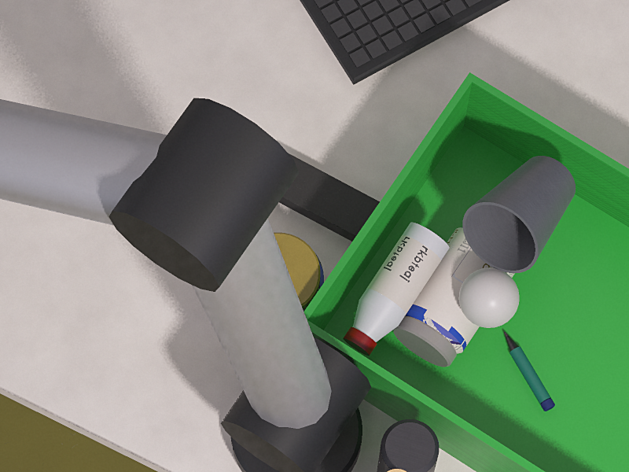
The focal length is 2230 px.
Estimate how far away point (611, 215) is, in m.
2.215
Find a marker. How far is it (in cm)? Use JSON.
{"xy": [529, 374], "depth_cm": 215.4}
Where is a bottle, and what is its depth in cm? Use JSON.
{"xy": [395, 286], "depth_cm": 209.9}
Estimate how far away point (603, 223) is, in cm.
221.6
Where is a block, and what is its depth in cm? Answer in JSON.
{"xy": [328, 200], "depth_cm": 220.1}
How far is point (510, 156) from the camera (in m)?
2.238
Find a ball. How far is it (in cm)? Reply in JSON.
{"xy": [489, 297], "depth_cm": 206.8}
